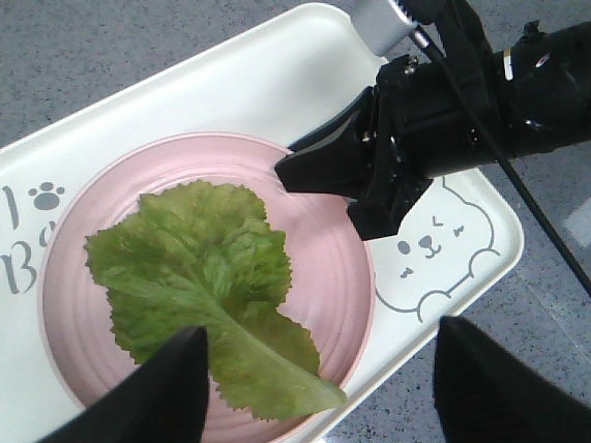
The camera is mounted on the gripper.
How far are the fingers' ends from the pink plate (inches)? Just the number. 9.3
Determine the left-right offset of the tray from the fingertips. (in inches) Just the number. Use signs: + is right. -1.5
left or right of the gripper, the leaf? left
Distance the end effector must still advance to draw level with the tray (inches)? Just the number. 12.2
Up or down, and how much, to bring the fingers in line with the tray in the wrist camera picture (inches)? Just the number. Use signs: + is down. -1.1
